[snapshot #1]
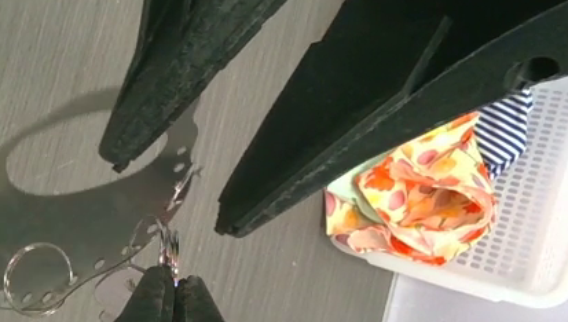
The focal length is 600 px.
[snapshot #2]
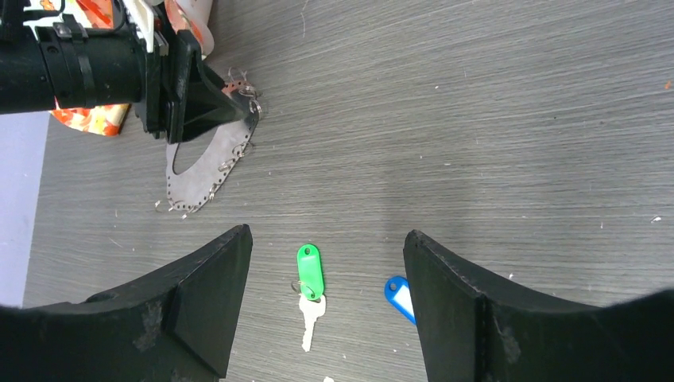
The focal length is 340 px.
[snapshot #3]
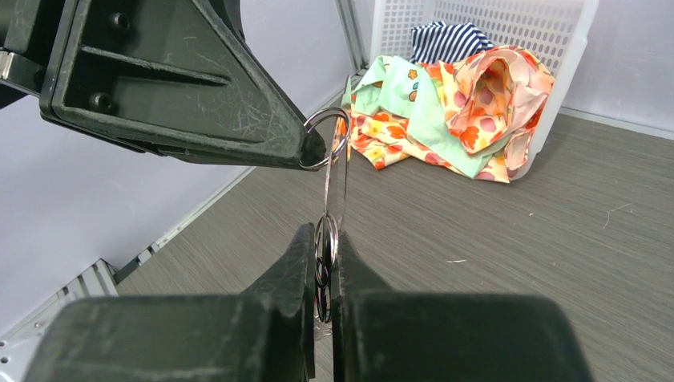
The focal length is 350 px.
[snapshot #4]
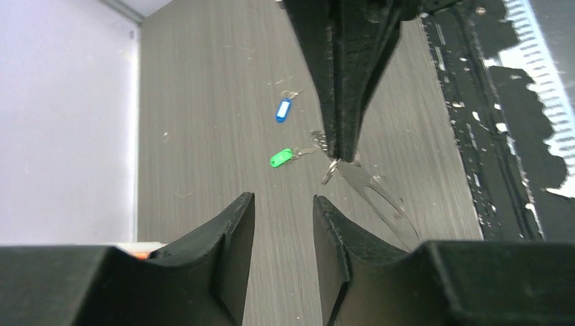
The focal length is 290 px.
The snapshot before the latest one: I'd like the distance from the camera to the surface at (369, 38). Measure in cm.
82.7 centimeters.

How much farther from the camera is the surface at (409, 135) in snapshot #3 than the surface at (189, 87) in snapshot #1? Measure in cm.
45.3 centimeters.

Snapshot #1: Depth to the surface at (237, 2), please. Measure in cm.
11.6 centimeters.

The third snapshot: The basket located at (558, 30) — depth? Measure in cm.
46.5 centimeters.

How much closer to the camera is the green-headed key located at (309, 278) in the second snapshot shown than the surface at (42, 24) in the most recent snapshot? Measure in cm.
35.4 centimeters.

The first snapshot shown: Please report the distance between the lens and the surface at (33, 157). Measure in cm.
46.0 centimeters.

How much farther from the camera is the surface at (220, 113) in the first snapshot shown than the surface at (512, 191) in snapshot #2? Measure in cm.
36.6 centimeters.

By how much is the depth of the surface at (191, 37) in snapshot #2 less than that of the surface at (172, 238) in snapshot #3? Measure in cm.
37.7 centimeters.

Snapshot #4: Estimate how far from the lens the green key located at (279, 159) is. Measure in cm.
54.6 centimeters.

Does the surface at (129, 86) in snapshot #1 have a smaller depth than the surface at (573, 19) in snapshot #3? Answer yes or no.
Yes.

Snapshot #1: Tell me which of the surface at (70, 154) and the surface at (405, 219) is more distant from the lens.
The surface at (405, 219).

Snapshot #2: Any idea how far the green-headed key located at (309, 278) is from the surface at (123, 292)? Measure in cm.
23.3 centimeters.

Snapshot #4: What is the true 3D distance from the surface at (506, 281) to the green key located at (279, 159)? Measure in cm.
51.6 centimeters.

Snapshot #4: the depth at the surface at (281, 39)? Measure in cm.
60.0 centimeters.

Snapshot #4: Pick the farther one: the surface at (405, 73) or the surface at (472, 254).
The surface at (405, 73).

